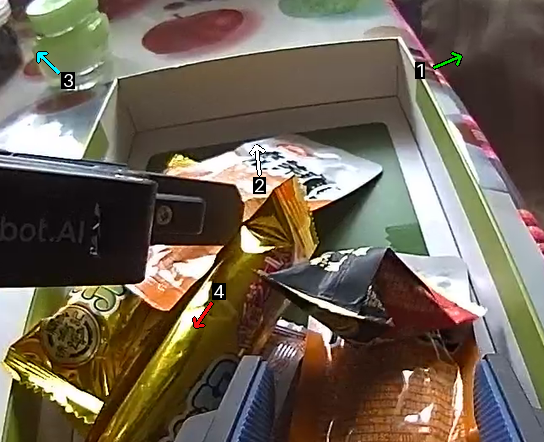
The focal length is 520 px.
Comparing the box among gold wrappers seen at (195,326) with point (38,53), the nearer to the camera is the box among gold wrappers seen at (195,326).
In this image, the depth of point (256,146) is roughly 22.5 centimetres.
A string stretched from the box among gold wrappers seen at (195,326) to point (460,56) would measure 51.7 centimetres.
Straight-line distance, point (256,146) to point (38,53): 22.0 centimetres.
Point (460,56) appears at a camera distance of 54.3 centimetres.
